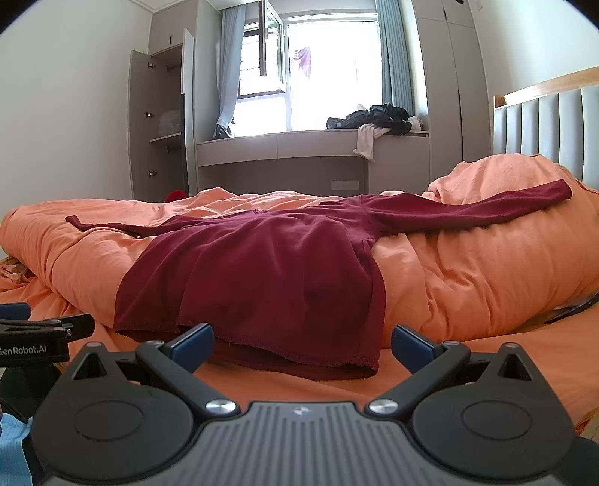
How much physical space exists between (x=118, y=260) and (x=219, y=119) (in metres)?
2.180

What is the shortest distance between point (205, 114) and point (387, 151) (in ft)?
5.127

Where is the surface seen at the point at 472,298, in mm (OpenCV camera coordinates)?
(220, 53, 312)

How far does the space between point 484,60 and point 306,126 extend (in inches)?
72.76

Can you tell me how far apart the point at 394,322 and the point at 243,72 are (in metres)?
2.986

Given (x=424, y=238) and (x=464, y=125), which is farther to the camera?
(x=464, y=125)

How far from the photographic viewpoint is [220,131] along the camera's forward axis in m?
2.143

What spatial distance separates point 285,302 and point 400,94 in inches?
98.22

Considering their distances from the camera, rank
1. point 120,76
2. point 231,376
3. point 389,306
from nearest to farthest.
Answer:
1. point 231,376
2. point 389,306
3. point 120,76

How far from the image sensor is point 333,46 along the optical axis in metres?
2.327

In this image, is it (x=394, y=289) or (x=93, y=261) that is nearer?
(x=394, y=289)

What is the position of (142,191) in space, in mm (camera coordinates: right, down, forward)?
(-1409, -585, 2096)

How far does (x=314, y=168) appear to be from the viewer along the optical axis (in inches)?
97.05

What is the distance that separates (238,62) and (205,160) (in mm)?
1108

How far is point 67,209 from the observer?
0.711 metres

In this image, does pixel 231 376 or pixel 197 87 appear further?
pixel 197 87

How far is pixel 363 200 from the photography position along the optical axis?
0.613m

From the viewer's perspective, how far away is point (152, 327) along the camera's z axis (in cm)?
29.0

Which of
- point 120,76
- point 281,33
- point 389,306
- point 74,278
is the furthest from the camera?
point 281,33

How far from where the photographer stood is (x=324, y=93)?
8.230 ft

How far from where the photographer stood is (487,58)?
138.2cm

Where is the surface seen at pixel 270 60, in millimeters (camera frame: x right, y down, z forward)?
(-299, -1791, 2036)

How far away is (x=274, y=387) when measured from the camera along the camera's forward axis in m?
0.254
